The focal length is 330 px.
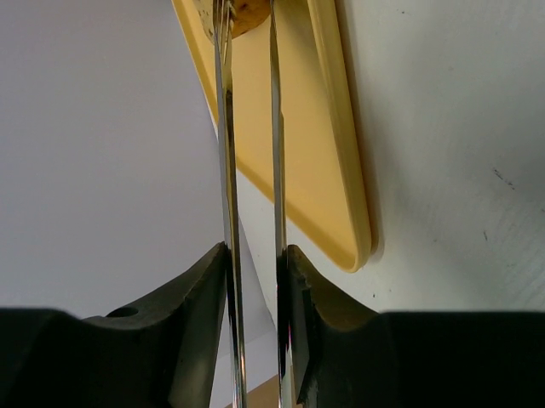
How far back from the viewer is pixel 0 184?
1.504 ft

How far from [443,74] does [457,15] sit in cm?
1.6

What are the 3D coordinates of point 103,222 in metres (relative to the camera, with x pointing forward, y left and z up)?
(0.580, 0.296, -0.023)

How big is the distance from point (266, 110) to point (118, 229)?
0.458m

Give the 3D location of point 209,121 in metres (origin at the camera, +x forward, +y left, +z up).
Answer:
(0.543, 0.104, 0.142)

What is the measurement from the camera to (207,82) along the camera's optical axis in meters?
0.398

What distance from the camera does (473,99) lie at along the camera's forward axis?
0.092 m

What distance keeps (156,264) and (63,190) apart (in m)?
0.266

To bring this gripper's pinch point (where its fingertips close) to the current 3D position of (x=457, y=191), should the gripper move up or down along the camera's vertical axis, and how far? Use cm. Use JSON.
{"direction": "up", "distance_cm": 2.2}

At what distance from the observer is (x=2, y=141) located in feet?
1.391

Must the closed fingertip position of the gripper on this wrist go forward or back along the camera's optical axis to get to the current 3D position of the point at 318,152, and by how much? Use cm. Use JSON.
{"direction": "forward", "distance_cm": 5.0}

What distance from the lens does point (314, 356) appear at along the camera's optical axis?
0.061 metres

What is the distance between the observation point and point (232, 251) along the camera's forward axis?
0.448 ft

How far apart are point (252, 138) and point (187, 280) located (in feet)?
0.839

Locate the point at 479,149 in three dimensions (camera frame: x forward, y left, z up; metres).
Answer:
(0.097, -0.061, 0.018)

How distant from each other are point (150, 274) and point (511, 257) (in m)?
0.728

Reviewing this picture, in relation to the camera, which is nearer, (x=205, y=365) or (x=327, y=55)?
(x=205, y=365)

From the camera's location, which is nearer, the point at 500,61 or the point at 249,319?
the point at 500,61

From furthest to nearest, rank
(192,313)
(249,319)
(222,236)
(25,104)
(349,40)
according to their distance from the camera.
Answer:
(249,319)
(222,236)
(25,104)
(349,40)
(192,313)

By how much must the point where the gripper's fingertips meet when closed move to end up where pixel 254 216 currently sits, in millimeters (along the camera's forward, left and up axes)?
(398, 24, 5)

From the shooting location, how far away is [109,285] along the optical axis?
69.0cm

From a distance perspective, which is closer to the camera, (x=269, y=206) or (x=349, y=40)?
(x=349, y=40)

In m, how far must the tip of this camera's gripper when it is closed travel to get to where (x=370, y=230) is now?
0.064

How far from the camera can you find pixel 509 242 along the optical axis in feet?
0.330

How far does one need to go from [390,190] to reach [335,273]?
5.48 inches

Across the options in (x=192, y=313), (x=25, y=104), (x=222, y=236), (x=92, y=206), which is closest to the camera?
(x=192, y=313)

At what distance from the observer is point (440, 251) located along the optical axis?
13.4 centimetres
